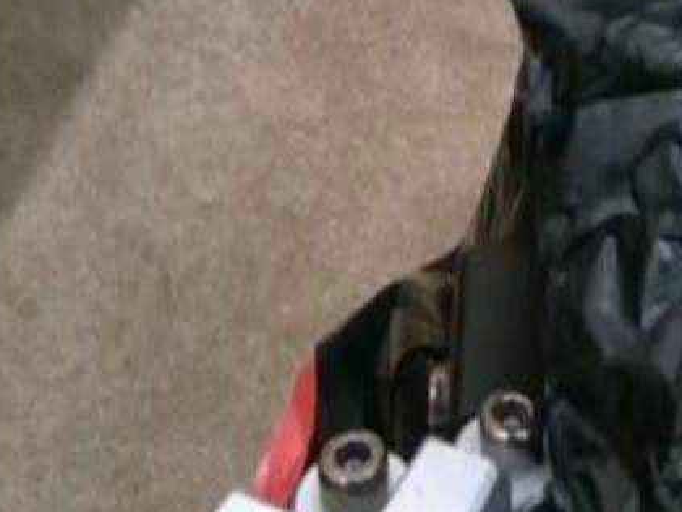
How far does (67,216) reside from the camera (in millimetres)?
506

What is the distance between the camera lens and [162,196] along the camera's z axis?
1.710 ft

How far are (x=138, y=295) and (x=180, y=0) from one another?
0.196 meters

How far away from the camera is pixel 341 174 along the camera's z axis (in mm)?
548

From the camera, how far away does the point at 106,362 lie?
464 millimetres

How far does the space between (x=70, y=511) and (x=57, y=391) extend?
2.09 inches

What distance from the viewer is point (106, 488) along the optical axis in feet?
1.414

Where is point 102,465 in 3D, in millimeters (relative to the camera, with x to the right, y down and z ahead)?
(-117, 80, 436)

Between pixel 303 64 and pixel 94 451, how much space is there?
255 millimetres

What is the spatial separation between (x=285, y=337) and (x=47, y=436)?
12.7 cm

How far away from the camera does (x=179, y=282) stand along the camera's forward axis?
19.42 inches

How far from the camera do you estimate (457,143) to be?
22.66 inches

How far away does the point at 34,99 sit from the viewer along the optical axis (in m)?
0.545

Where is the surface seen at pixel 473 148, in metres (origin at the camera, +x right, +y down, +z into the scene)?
(0.098, -0.060, 0.575)

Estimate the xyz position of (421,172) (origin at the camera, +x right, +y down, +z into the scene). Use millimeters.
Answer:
(58, -44, 557)

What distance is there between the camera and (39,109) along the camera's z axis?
0.540m

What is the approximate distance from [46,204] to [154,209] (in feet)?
0.195

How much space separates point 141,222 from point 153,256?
0.067 ft
